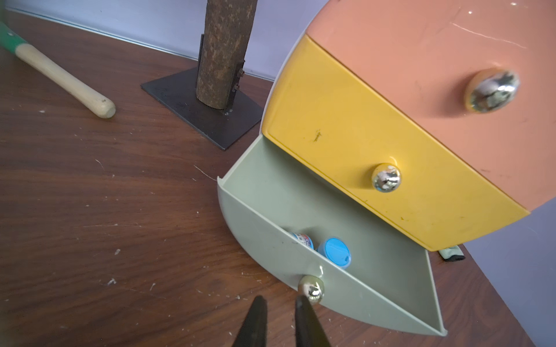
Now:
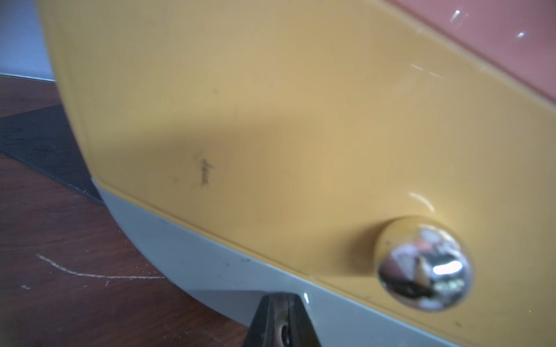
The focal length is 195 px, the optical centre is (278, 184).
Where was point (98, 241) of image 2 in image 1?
[218, 164]
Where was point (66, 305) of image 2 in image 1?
[211, 190]
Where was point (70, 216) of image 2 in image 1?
[202, 148]
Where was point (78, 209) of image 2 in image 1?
[205, 145]
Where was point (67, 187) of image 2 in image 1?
[197, 131]
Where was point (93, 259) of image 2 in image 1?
[217, 172]
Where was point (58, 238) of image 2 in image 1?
[200, 158]
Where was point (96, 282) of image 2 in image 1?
hidden
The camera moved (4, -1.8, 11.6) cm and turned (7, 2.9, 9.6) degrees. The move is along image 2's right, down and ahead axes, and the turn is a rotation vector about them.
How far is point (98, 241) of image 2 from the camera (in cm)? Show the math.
Same point in image 1: (218, 164)
Lens distortion: small
Corrected for the turn = (218, 164) rotated by (-7, -2.9, -9.6) degrees = (207, 199)
Parallax in x = 207 − 98 = 109 px
Pixels from centre = 207 − 278 = -71 px
Depth = (focal length × move right − pixels from centre × move ahead) / parallax = (195 × 4 − (-71) × 11.6) / 109 = (780 − (-823.6)) / 109 = 1603.6 / 109 = 14.7 cm
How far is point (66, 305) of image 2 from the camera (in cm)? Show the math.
Same point in image 1: (211, 190)
Lens distortion: small, but non-square pixels can throw off triangulation
Depth ≈ 12.0 cm
